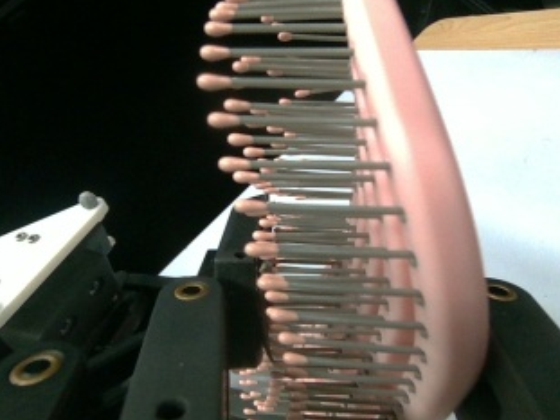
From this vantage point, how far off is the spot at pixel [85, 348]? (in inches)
About 6.5 inches

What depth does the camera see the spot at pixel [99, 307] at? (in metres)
About 0.171 metres

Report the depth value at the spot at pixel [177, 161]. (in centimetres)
About 106.9 centimetres

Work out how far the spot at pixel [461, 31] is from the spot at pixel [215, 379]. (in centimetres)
About 55.8 centimetres

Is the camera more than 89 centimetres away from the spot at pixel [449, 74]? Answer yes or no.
No

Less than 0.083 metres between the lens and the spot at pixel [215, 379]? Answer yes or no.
Yes

